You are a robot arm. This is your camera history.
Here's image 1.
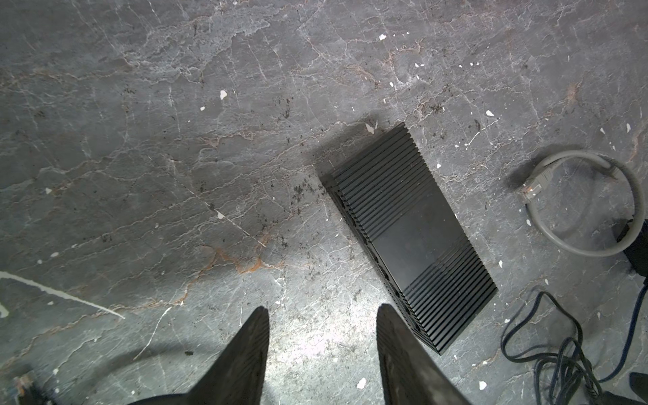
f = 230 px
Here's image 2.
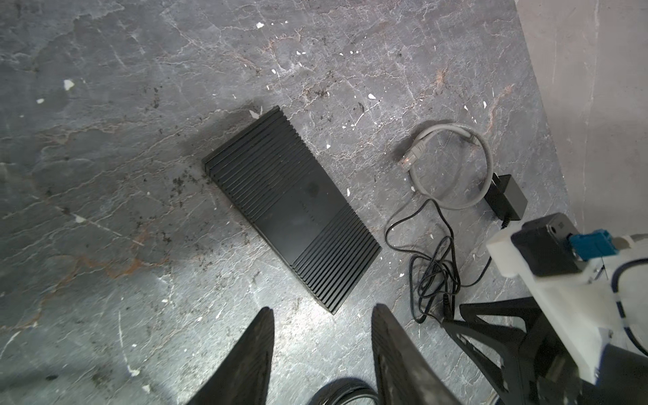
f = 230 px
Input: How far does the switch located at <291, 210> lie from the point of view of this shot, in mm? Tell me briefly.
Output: Around 166 millimetres.
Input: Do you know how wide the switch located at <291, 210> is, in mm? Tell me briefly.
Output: The switch located at <291, 210>: about 67 millimetres.
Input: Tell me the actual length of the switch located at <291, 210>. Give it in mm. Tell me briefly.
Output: close to 137 millimetres
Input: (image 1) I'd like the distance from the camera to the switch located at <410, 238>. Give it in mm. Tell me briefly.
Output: Estimated at 156 millimetres.
